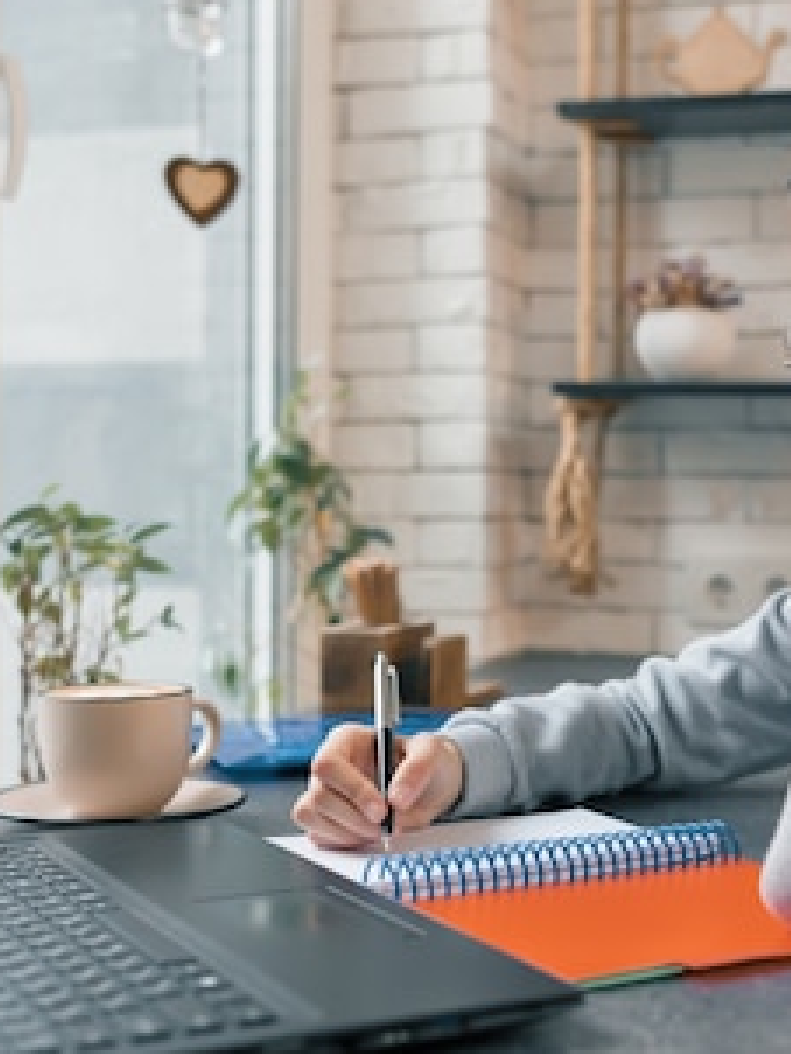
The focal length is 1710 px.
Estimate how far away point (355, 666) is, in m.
1.740
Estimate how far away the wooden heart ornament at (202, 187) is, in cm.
207.8
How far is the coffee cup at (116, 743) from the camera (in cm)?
118.7
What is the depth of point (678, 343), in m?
2.479
